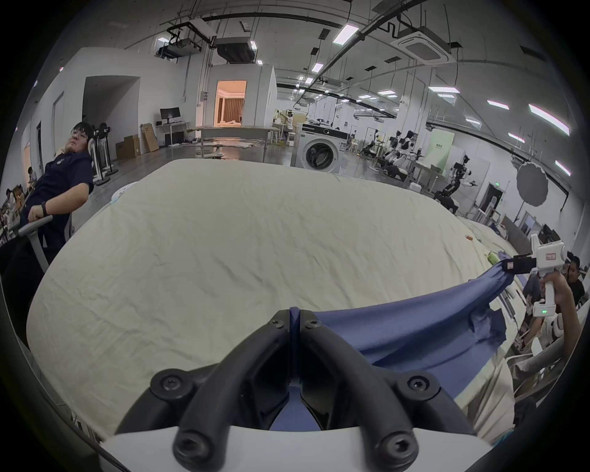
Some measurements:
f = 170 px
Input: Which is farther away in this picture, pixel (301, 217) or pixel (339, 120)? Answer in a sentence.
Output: Looking at pixel (301, 217) and pixel (339, 120), the one further back is pixel (339, 120).
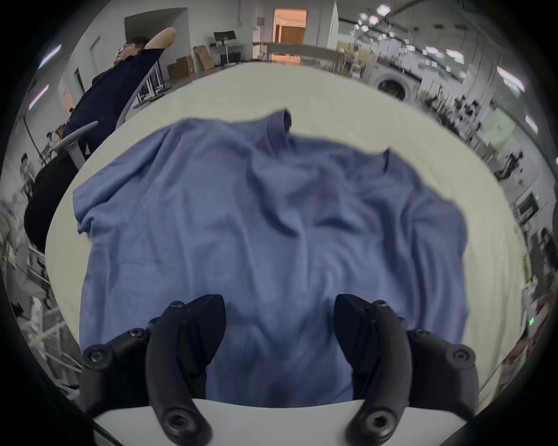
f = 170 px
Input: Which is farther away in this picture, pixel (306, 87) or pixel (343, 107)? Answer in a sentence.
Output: Looking at pixel (306, 87) and pixel (343, 107), the one further back is pixel (306, 87).
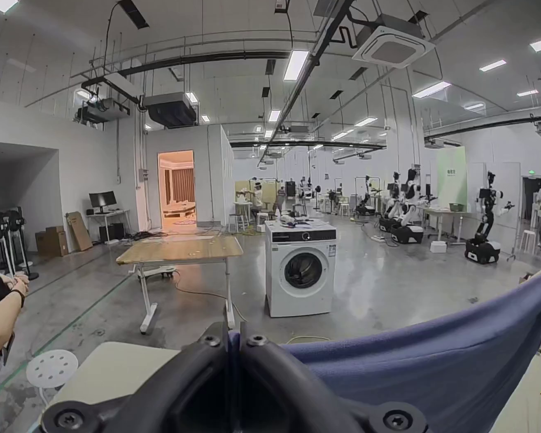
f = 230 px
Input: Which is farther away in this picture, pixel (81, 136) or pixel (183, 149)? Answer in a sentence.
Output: Looking at pixel (81, 136) and pixel (183, 149), the one further back is pixel (183, 149).
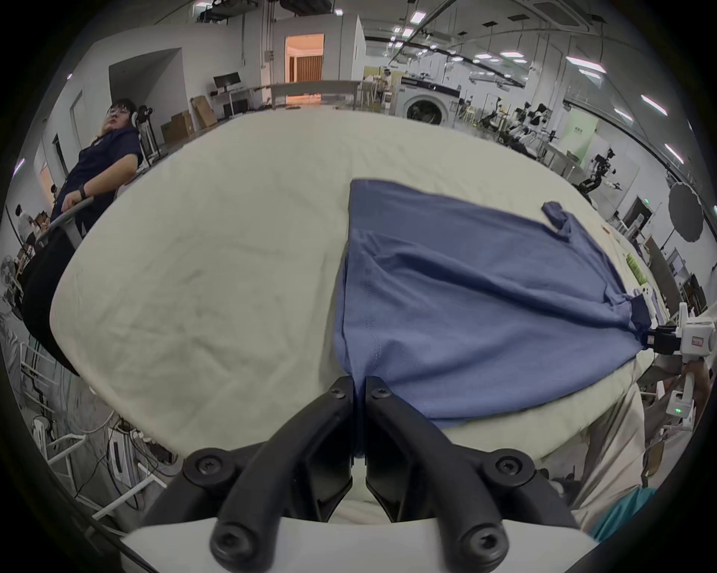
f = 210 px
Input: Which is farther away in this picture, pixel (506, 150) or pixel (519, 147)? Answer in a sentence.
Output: Looking at pixel (506, 150) and pixel (519, 147), the one further back is pixel (519, 147).
